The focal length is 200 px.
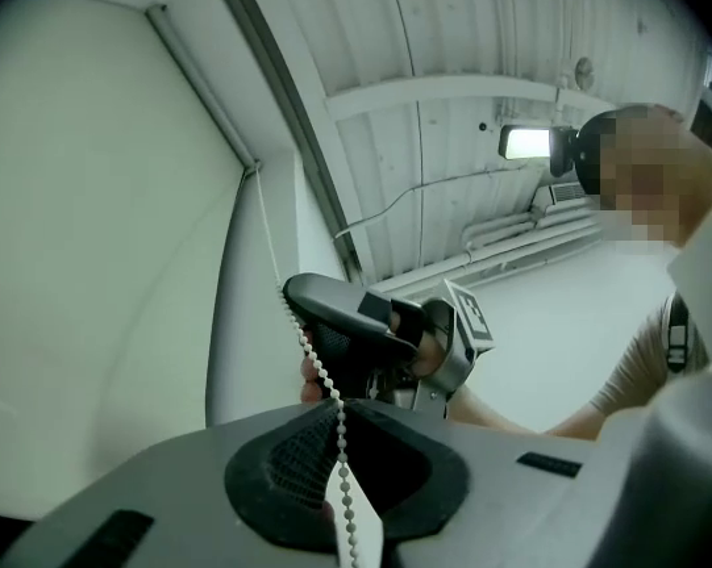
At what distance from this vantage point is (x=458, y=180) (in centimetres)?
138.8

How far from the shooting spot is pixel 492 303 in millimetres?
1878

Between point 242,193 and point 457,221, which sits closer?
point 242,193

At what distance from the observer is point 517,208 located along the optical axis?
168.3cm

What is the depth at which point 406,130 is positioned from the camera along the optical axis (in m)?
1.05

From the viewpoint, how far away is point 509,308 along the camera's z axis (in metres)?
1.81

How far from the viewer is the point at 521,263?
1885 mm

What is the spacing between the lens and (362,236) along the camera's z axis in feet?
4.57

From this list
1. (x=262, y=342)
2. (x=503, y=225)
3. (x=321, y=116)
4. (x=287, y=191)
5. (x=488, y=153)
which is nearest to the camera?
(x=262, y=342)

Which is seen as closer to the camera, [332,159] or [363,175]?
[332,159]

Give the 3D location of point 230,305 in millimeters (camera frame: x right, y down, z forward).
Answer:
(-236, 38, 335)

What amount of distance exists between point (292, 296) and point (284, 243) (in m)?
0.31

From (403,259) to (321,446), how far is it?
2.06 meters

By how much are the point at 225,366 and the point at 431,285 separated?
1676 mm

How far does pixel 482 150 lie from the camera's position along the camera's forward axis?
119.6cm

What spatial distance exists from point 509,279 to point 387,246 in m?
1.44

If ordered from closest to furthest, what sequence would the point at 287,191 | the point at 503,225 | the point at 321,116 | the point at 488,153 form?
the point at 287,191, the point at 321,116, the point at 488,153, the point at 503,225

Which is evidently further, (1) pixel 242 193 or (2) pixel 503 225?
(2) pixel 503 225

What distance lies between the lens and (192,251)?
0.32 meters

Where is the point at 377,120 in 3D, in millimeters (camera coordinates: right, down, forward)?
(133, -935, 980)

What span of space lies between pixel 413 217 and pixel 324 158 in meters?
0.95

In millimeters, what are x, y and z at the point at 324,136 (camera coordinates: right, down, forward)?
(-135, -696, 822)

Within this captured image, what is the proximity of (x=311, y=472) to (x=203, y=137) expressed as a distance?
79.1cm
